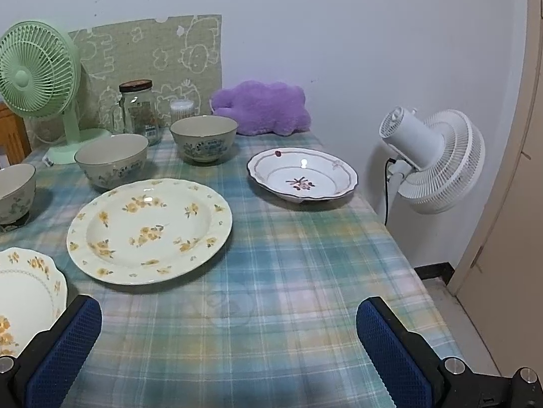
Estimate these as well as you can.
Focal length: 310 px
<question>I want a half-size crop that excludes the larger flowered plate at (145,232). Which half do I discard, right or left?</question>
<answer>left</answer>
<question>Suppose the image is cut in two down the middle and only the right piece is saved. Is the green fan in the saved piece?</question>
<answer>no</answer>
